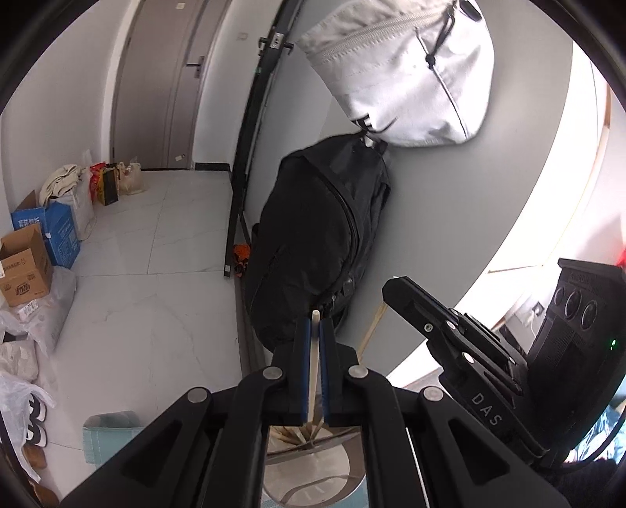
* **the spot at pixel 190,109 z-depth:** 155.0 centimeters
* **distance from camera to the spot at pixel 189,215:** 134.6 centimeters
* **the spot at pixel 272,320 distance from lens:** 45.0 centimeters
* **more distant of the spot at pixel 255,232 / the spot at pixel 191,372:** the spot at pixel 191,372
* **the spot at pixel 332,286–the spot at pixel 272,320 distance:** 15.5 centimeters
